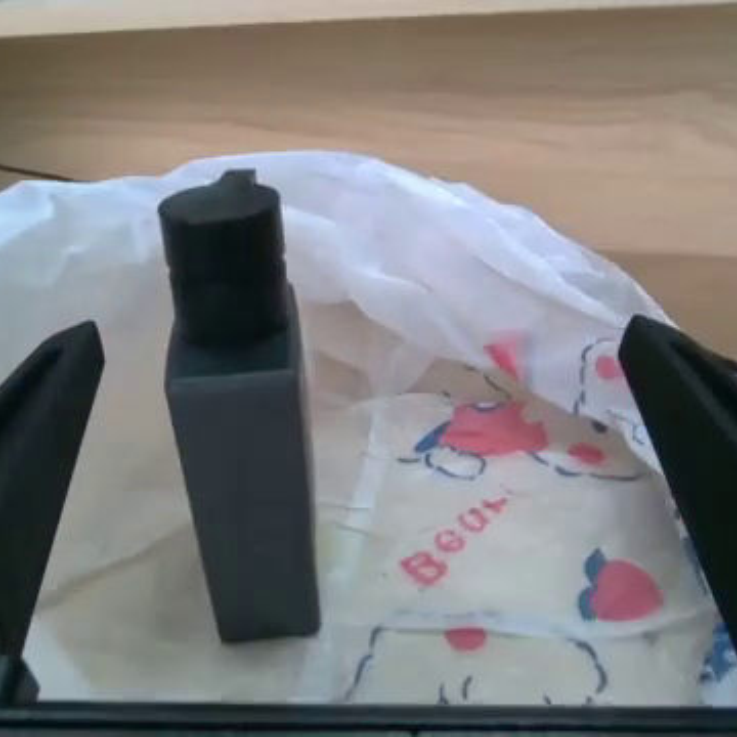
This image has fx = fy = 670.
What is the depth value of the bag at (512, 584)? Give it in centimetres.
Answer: It's 23.0 centimetres away.
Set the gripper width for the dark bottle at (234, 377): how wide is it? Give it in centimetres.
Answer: About 3.4 centimetres.
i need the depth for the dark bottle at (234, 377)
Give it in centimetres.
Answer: The dark bottle at (234, 377) sits about 16.4 centimetres away.
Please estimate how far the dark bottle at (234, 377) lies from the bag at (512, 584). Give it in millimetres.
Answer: I get 131 millimetres.
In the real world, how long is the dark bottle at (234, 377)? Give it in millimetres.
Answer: Around 141 millimetres, longest side.
